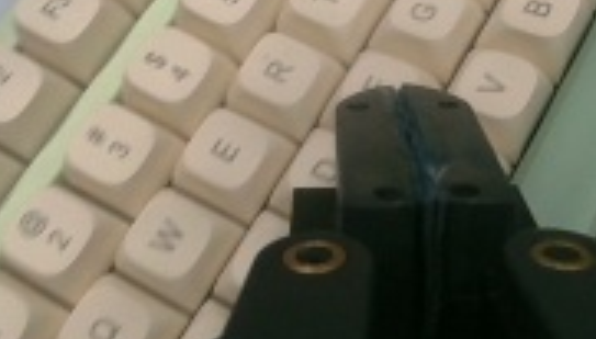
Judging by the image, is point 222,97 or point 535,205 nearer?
point 535,205

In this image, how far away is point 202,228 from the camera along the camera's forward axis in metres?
0.127

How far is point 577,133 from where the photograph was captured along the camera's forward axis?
122 mm

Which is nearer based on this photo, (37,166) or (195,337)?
(195,337)

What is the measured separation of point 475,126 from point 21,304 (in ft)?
0.267

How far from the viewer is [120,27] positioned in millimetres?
151

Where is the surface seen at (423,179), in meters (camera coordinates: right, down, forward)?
(0.016, 0.001, 0.088)

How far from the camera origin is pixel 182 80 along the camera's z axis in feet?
0.452

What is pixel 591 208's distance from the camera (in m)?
0.117

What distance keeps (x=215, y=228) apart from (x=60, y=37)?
0.050 meters

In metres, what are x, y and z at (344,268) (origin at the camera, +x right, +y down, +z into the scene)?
(0.005, 0.011, 0.076)

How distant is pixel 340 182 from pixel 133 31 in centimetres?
7.9

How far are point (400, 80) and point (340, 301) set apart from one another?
0.070 metres

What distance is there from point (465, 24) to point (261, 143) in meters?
0.045

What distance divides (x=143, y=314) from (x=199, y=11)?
59mm

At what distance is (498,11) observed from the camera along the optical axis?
13.5 centimetres

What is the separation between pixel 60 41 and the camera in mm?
144

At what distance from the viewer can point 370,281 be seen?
74 mm

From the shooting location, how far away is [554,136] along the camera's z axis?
0.404 feet

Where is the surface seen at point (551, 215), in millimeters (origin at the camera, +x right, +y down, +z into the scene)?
(43, 8, 117)
